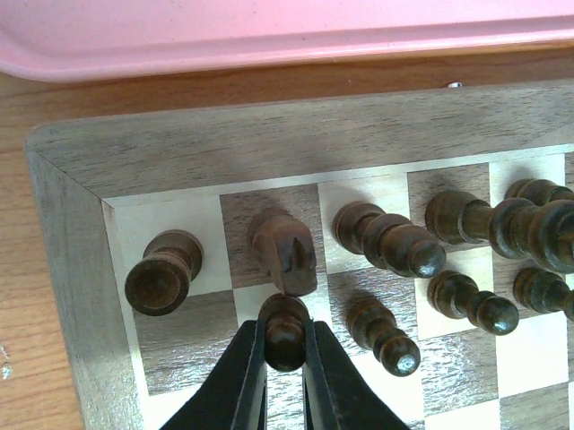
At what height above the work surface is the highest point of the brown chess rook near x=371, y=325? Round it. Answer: 5 cm
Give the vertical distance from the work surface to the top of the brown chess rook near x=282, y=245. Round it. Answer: 6 cm
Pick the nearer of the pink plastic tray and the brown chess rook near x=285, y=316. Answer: the brown chess rook
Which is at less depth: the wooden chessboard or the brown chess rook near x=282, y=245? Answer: the brown chess rook
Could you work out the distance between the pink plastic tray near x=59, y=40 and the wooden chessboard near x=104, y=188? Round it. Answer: 6 cm
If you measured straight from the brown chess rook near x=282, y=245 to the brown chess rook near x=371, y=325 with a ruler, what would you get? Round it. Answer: 5 cm
